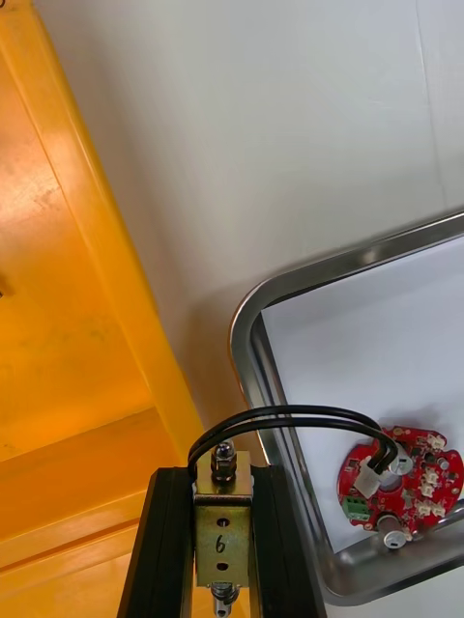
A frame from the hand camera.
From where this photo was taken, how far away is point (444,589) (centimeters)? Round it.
32 centimetres

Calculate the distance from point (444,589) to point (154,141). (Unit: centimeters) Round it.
42 centimetres

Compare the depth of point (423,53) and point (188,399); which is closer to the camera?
Point (188,399)

